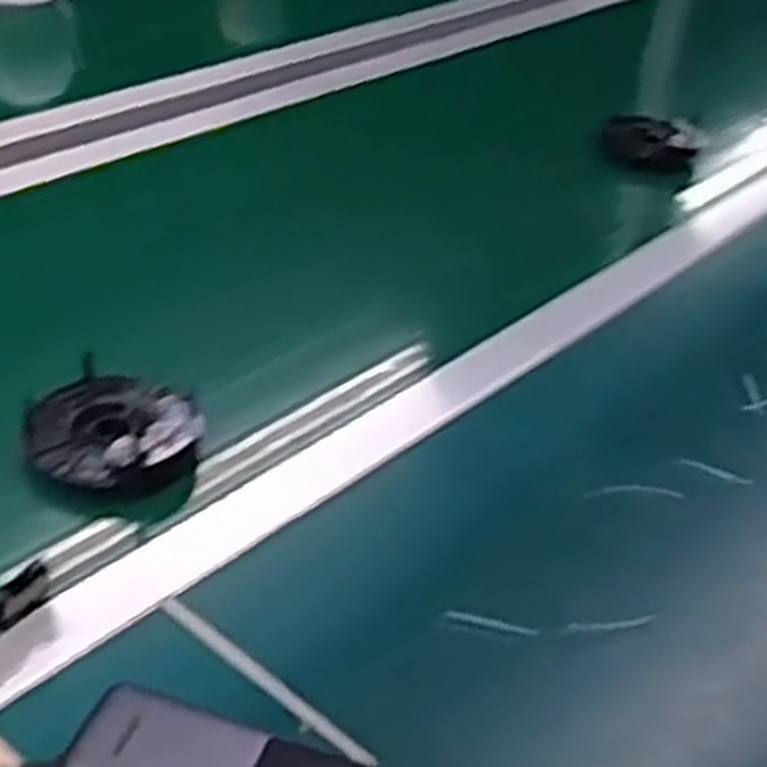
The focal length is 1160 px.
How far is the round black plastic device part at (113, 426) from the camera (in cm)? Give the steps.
Edges: (21, 426), (205, 426)
Physical span ≈ 11.0 cm
Apparent span = 205 - 21 = 184 px
Distance = focal length · physical span / apparent span = 1160 · 11.0 / 184 = 69.3 cm
